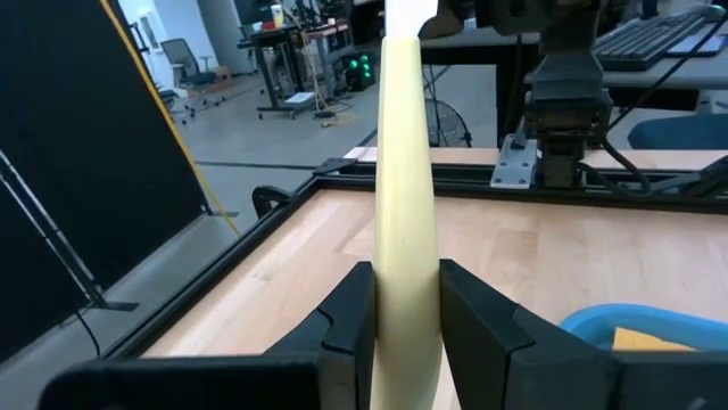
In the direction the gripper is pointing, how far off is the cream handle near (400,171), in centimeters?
Looks like 1.2 cm.
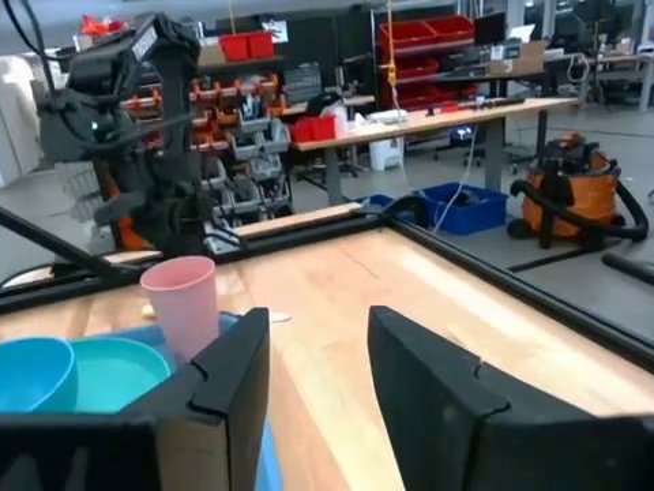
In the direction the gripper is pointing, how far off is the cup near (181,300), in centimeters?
Looks like 31.6 cm.
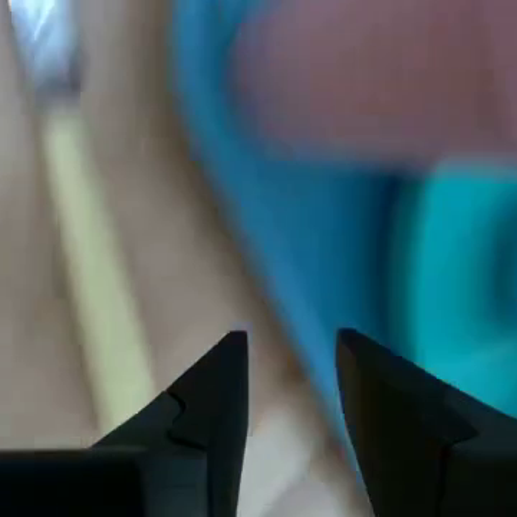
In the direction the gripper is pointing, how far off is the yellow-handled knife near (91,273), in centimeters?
Looks like 4.9 cm.
